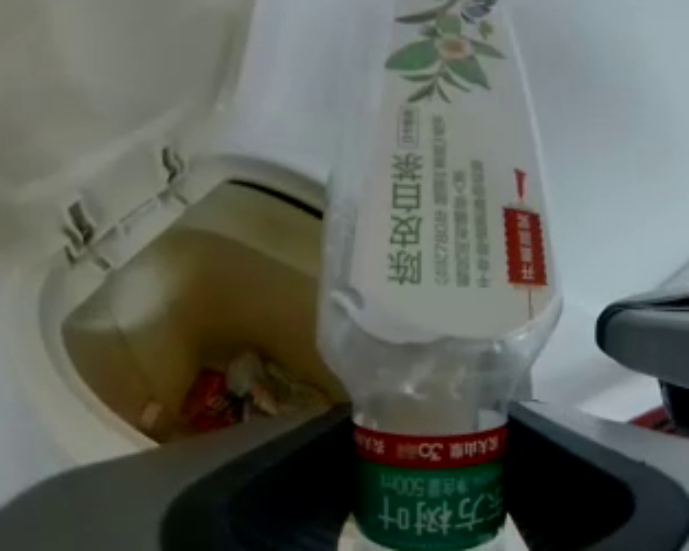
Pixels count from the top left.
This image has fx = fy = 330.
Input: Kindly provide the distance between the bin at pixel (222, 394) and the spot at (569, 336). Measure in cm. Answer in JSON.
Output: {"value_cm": 46.1}
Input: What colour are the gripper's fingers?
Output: They are dark grey and black.
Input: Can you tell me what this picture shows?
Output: A gripper holds an upside-down, clear plastic bottle with a plant design and Chinese writing on its label, beside an open white bin with some rubbish inside.
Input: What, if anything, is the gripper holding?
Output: It is holding a plastic bottle by its neck end.
